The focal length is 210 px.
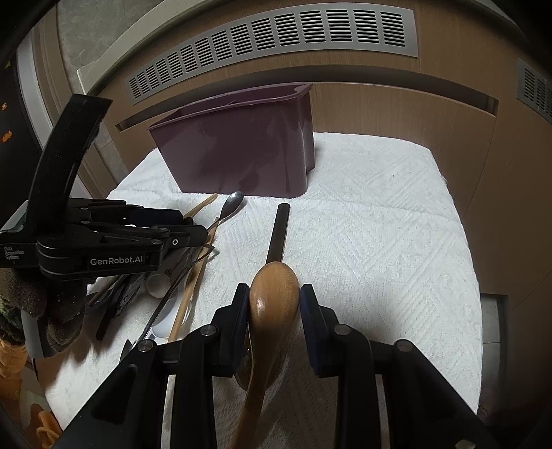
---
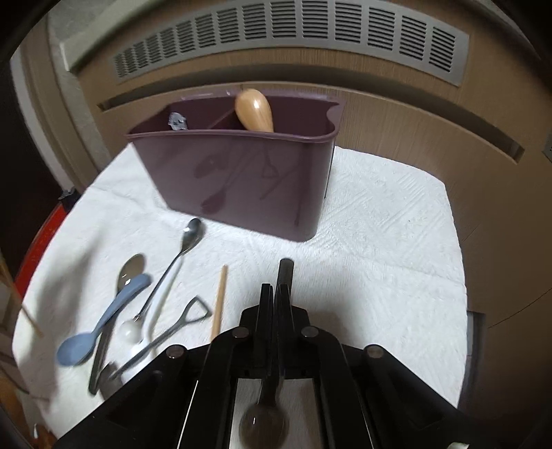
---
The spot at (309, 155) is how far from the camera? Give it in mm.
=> ~116 mm.
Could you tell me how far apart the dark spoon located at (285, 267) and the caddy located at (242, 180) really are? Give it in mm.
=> ~80 mm.
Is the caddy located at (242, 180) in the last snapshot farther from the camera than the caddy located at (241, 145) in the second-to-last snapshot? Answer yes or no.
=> No.
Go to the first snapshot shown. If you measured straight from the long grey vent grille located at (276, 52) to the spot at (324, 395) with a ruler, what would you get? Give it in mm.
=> ~393 mm.
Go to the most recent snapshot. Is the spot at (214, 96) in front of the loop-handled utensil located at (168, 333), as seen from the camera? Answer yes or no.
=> No.
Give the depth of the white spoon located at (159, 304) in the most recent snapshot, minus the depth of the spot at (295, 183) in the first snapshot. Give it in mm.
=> -44 mm.
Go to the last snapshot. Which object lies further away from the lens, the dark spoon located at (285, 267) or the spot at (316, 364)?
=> The dark spoon located at (285, 267).
